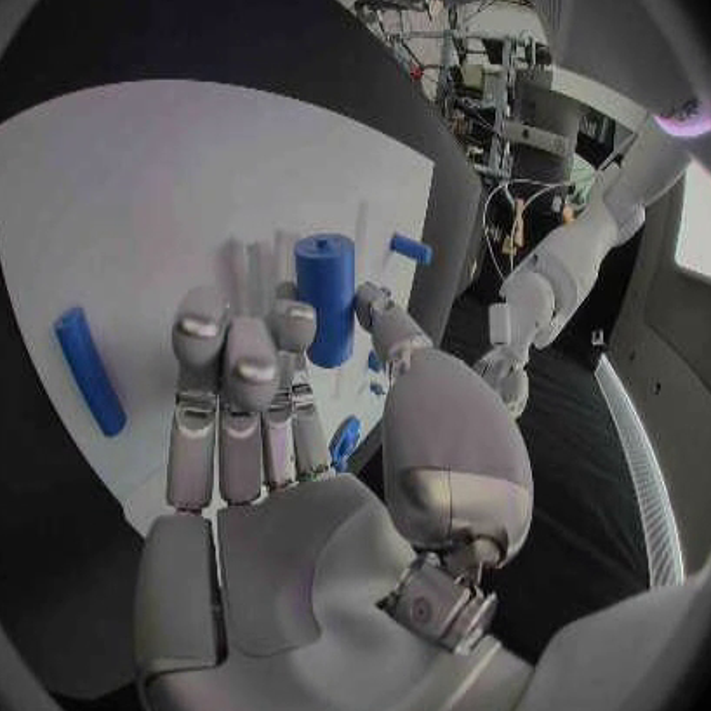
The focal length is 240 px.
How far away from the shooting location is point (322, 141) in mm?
123

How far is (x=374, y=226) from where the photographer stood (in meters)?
0.201

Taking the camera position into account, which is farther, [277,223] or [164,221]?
[277,223]

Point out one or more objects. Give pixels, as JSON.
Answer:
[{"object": "cylinder", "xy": [325, 294]}]

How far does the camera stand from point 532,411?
4.534ft

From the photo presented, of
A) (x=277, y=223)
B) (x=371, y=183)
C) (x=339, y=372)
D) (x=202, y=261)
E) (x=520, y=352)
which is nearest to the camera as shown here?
(x=202, y=261)

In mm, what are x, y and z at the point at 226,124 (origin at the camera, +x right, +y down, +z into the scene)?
(-59, -87, 77)

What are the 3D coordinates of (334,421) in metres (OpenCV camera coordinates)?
(-0.026, 0.069, 0.296)

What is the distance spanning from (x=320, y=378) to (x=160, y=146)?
0.641 ft

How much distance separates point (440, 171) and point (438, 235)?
0.097 meters

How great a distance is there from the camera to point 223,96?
2.71 inches

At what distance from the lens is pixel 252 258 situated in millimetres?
119

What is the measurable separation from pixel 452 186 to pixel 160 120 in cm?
42.4

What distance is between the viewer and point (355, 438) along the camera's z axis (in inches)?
13.45

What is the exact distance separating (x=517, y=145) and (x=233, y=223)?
139.7cm

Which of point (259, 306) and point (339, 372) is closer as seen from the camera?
point (259, 306)

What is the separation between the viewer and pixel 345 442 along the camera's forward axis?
1.055ft

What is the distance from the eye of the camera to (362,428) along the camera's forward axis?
0.411 m
